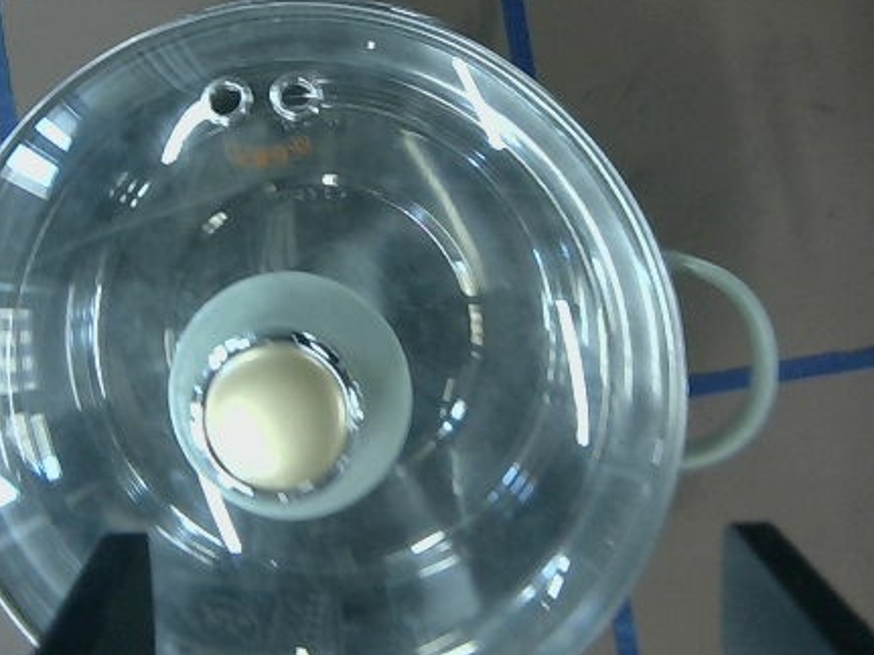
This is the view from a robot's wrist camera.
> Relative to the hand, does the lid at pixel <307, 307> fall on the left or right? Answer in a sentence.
For alignment with the lid at pixel <307, 307>, the direction of travel is left.
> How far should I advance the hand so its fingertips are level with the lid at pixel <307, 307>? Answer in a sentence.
The forward offset of the lid at pixel <307, 307> from the gripper's fingertips along the gripper's pointing direction is 9.9 cm.
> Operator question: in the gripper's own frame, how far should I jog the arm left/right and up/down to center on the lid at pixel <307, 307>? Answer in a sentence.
The sideways and vertical offset from the gripper's axis to the lid at pixel <307, 307> is 2.7 cm to the left and 2.1 cm up.
